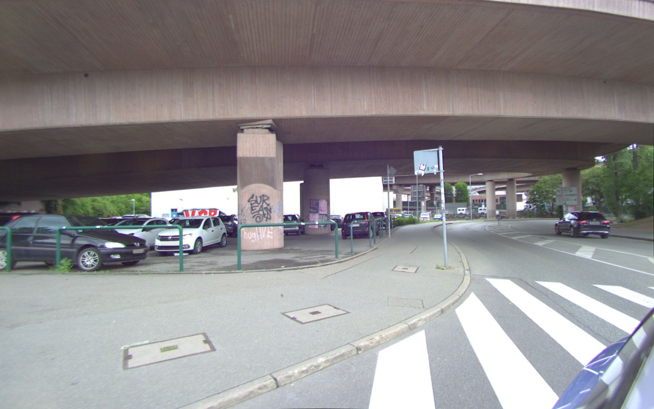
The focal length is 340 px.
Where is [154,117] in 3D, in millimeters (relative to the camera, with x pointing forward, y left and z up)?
(12839, 6369, 3029)

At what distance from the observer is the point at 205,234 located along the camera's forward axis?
14592mm

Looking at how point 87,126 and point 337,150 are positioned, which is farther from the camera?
point 337,150

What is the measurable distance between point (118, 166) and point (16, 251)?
17419mm

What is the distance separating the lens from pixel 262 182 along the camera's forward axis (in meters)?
14.0

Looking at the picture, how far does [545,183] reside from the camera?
79614 mm

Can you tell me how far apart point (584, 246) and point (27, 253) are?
1912 cm

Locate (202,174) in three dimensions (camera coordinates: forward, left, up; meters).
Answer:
(26.41, 9.35, 1.97)

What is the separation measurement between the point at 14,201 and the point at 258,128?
134 ft

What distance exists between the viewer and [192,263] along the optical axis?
931cm

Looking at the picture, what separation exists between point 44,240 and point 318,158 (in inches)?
709

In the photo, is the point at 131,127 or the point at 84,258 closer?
the point at 84,258

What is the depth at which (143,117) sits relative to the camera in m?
12.8

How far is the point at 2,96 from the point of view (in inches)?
502

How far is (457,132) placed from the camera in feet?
56.4

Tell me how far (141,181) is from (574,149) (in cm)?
4162

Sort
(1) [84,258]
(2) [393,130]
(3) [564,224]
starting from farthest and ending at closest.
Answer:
(3) [564,224], (2) [393,130], (1) [84,258]

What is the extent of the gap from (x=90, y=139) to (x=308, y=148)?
1353 centimetres

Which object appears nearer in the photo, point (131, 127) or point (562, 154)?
point (131, 127)

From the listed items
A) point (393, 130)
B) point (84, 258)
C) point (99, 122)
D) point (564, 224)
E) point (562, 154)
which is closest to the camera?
point (84, 258)

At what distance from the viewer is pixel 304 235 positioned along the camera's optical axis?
75.5 feet

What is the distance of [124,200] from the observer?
73.8 m

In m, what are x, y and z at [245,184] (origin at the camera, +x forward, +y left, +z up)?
(14.01, 3.19, 0.64)
